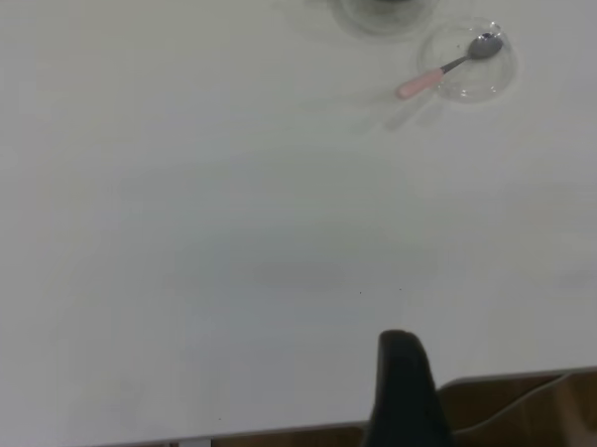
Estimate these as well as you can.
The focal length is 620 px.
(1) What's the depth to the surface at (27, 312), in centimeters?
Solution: 48.7 centimeters from the camera.
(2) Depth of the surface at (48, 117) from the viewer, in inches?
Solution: Close to 22.4 inches.
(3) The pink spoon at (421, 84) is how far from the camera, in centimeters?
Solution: That's 56.9 centimeters.
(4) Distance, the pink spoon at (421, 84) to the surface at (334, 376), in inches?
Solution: Around 11.0 inches.
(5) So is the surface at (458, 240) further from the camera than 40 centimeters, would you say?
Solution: yes
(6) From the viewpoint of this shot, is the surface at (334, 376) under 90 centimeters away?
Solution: yes
